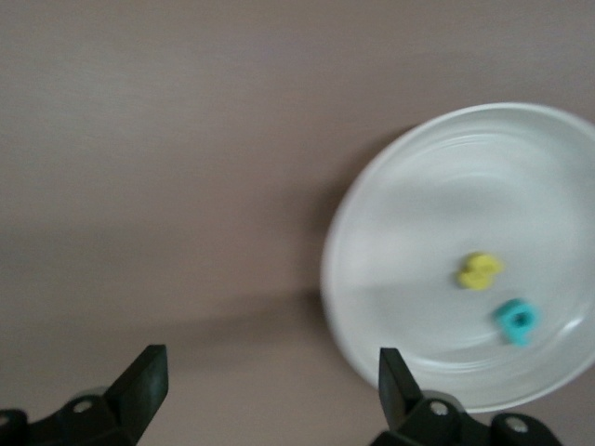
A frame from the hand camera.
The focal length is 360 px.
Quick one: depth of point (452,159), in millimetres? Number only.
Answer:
220
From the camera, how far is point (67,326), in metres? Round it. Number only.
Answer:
0.24
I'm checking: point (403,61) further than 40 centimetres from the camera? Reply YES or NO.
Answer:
NO
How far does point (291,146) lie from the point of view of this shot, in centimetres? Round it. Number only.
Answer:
22
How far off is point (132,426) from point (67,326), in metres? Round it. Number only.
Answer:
0.16
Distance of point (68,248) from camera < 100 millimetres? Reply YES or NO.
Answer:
NO
